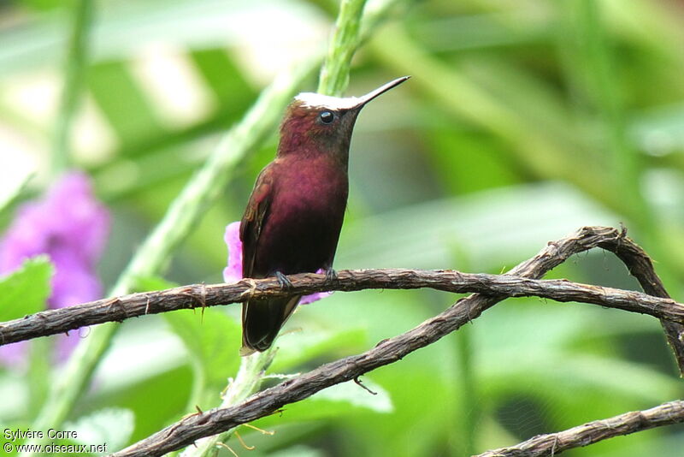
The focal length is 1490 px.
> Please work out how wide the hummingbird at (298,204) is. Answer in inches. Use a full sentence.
The real-world width of the hummingbird at (298,204) is close to 0.9 inches.
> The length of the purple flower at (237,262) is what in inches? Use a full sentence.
At full length, the purple flower at (237,262) measures close to 1.0 inches.
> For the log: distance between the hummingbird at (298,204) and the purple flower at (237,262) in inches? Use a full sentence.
The distance from the hummingbird at (298,204) to the purple flower at (237,262) is 1.0 inches.
